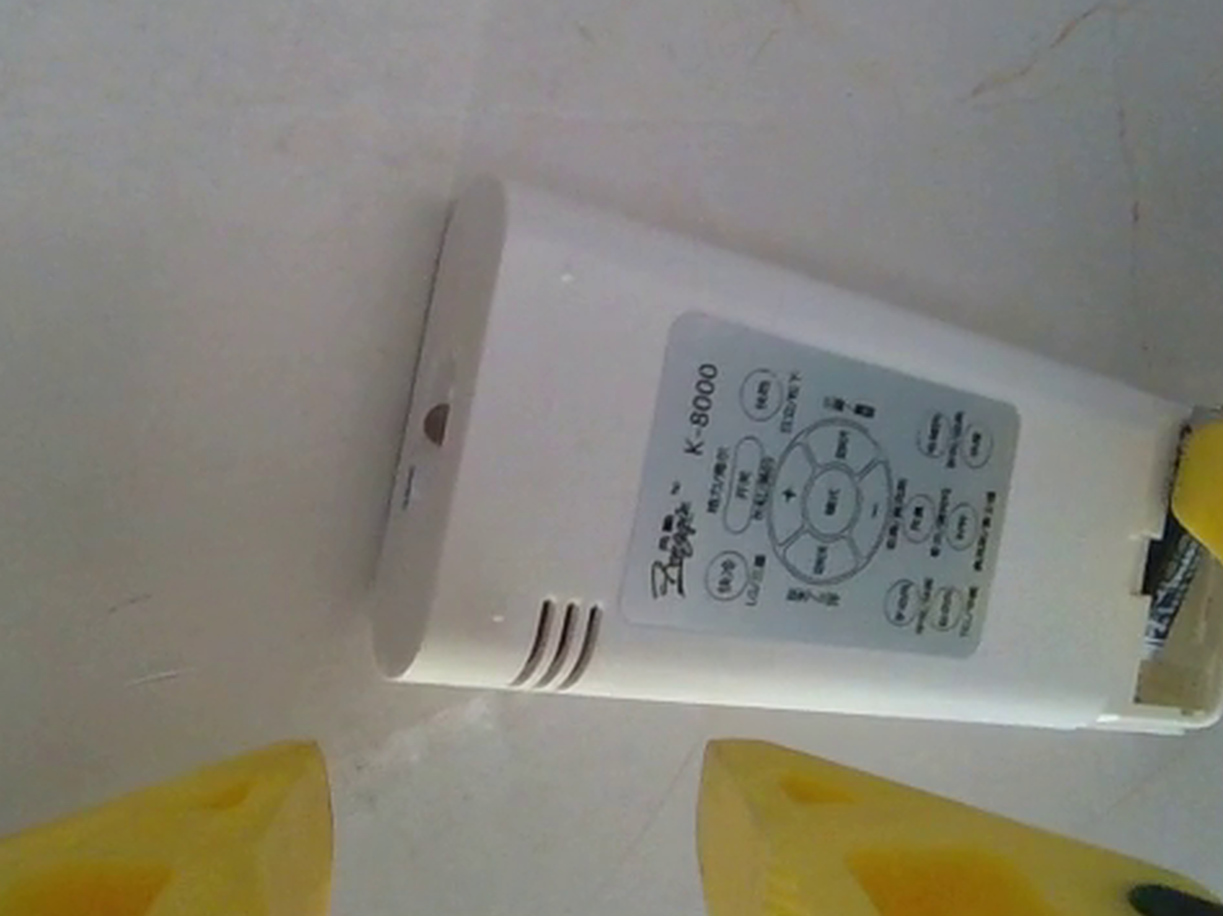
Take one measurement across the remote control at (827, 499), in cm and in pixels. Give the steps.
Physical span ~ 5.2 cm
Edges: (788, 707), (866, 298)
Span in the image = sqrt((866 - 788)**2 + (707 - 298)**2) = 416 px
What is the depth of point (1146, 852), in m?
0.187
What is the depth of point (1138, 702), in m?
0.155
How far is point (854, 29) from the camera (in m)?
0.143
